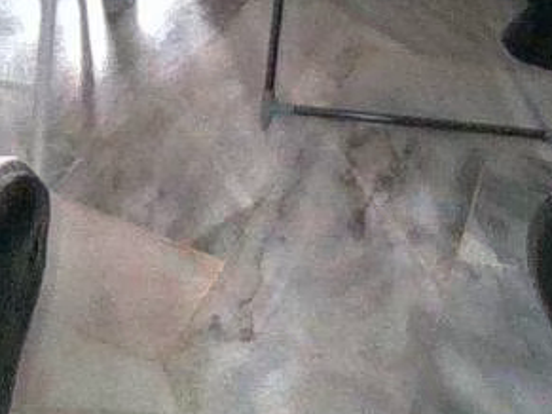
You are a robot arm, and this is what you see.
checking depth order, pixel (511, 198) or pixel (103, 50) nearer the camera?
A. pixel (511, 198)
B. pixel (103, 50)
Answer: A. pixel (511, 198)
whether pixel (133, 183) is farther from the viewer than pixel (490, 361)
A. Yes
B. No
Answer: A. Yes
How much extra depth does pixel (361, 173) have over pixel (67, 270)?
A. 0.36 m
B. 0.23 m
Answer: B. 0.23 m
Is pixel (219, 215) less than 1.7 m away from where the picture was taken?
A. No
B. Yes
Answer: B. Yes
